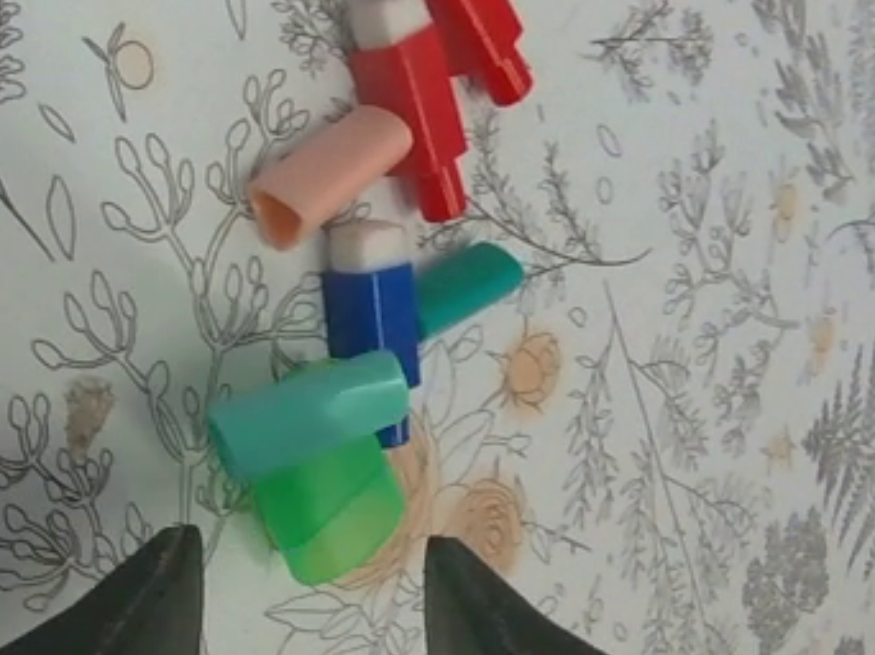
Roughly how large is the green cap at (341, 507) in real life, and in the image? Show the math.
True size ≈ 2.3 cm
Edges: (275, 541), (394, 482)
Size in the image = √((394 − 275)² + (541 − 482)²) = 133 px
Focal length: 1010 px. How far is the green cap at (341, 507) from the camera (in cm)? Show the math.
Depth = focal length × true size / size in the image = 1010 × 2.3 / 133 = 17.5 cm
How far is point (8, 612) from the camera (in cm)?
14.8
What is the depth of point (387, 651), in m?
0.207
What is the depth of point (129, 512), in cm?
16.0
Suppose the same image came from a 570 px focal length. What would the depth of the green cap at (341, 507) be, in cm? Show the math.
Depth = focal length × true size / size in the image = 570 × 2.3 / 133 = 9.9 cm
